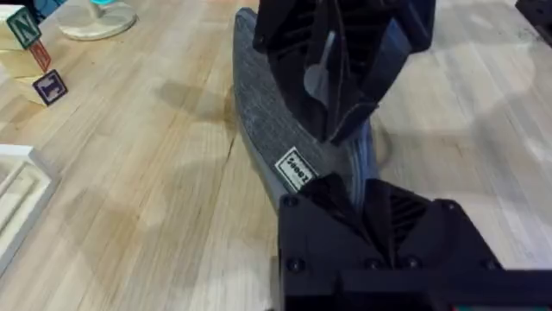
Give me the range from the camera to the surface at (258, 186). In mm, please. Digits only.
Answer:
264
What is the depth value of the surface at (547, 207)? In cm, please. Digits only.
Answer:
24.9
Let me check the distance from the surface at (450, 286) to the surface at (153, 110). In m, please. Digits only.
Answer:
0.304
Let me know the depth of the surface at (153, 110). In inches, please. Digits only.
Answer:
12.9
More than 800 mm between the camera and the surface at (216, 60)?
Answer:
No
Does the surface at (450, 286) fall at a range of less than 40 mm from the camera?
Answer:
No
